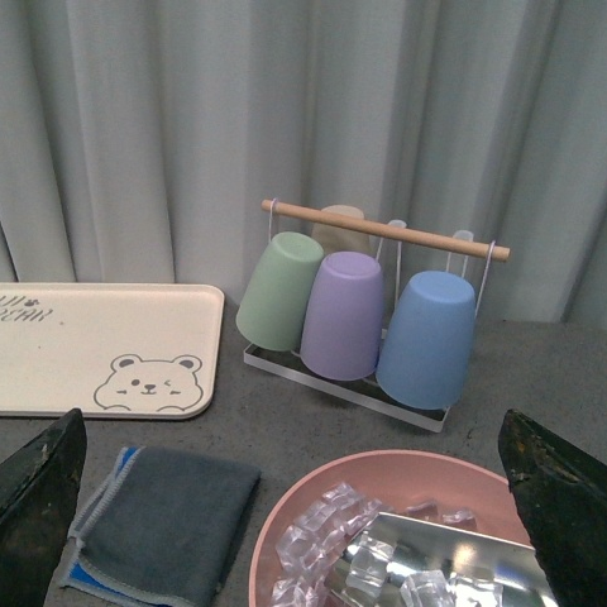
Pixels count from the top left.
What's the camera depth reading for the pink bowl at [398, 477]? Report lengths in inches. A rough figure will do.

The camera is 13 inches from the pink bowl.

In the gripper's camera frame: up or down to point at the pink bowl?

Down, in the camera frame.

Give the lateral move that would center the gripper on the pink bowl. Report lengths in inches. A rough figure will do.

Around 4 inches to the right.

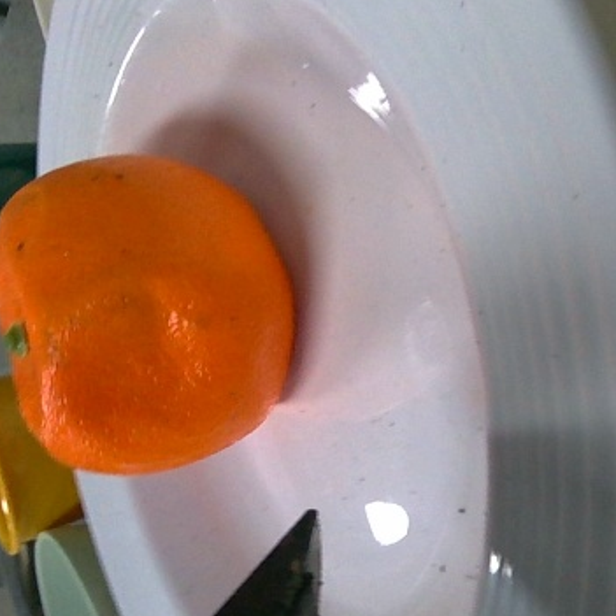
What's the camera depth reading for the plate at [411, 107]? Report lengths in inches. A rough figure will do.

The camera is 3 inches from the plate at [411, 107].

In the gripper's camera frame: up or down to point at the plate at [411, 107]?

Up, in the camera frame.

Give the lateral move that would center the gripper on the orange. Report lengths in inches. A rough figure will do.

Around 2 inches to the left.

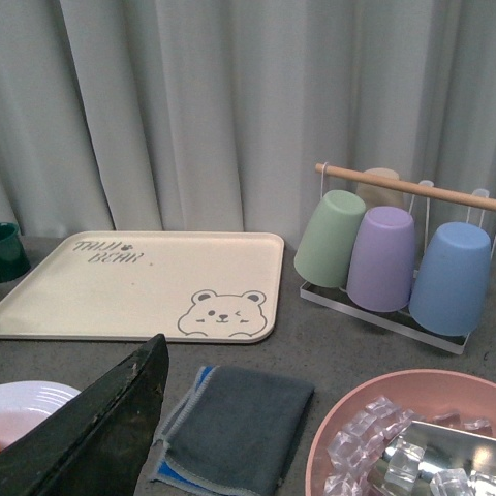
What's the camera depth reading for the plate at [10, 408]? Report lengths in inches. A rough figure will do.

The camera is 16 inches from the plate at [10, 408].

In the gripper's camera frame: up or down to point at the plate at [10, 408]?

Down, in the camera frame.

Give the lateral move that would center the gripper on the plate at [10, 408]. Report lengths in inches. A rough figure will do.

Around 11 inches to the left.

